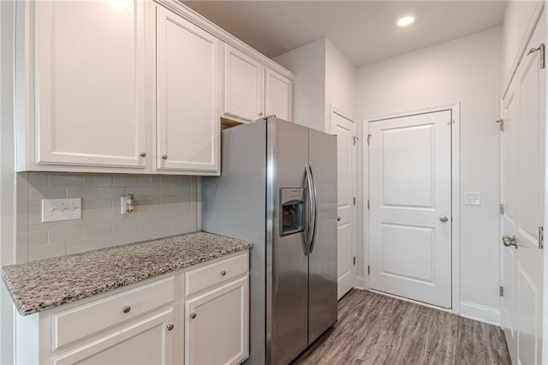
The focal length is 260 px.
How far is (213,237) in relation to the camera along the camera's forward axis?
194 cm

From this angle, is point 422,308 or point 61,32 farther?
point 422,308

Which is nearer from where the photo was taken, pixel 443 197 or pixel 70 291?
pixel 70 291

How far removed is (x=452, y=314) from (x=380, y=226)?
1.05 meters

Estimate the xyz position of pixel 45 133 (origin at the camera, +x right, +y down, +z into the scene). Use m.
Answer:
(-1.04, -0.22, 1.19)

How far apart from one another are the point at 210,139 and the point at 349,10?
1.57m

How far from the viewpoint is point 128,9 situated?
1.46m

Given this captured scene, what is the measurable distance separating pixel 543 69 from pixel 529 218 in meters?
0.70

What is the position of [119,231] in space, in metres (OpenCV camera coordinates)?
(-1.01, 0.32, 1.71)

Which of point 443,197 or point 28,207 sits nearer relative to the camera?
point 28,207

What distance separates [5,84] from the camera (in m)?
1.30

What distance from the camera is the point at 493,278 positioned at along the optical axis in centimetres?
241

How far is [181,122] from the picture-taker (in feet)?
5.64

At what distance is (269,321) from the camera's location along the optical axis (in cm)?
169

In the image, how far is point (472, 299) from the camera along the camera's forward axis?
8.22 feet

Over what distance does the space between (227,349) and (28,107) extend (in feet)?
5.40

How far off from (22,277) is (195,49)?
5.21 feet

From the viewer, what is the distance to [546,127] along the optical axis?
1015mm

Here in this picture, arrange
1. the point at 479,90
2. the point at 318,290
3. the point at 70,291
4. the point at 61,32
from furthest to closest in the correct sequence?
1. the point at 479,90
2. the point at 318,290
3. the point at 61,32
4. the point at 70,291

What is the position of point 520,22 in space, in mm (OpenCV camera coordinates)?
(1483, -962, 1573)

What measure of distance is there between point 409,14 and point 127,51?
2.22 m

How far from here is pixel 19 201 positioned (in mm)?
1332

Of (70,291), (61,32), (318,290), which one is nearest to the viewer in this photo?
(70,291)
